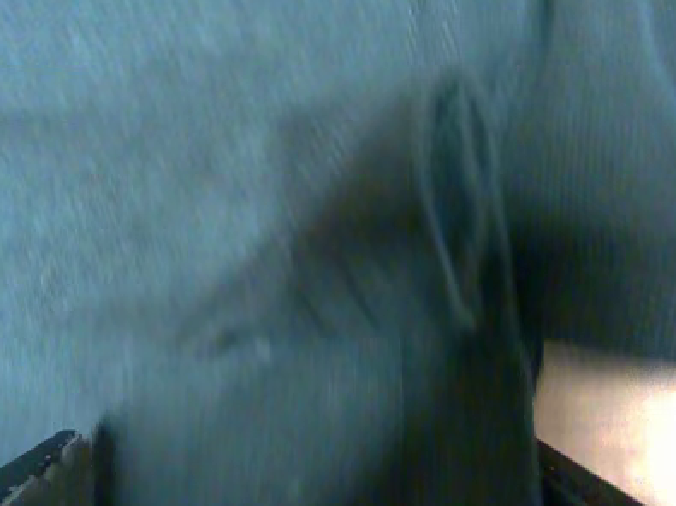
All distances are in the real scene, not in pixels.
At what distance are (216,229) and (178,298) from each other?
0.014m

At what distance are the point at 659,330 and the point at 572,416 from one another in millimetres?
20

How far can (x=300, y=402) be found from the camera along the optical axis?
0.324 ft

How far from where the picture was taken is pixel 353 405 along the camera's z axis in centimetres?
9.9

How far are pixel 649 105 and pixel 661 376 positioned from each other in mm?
46

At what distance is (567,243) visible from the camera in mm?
97

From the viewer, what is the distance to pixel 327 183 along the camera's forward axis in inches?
3.90

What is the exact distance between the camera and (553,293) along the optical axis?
0.321 ft

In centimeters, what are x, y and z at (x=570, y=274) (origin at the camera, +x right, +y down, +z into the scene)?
(3.9, 0.4, 9.7)

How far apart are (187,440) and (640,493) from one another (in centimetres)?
8.0

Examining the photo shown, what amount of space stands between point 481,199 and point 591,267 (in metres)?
0.021

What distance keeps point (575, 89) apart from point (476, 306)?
0.040 m

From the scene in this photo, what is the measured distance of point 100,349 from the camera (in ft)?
0.329

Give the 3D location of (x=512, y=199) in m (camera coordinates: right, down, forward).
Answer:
(0.030, -0.009, 0.098)

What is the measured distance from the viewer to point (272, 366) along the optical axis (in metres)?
0.099

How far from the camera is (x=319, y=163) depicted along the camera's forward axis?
9.9cm

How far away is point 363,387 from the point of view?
0.099 meters

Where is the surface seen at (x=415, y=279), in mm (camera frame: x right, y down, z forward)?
(13, 5, 99)
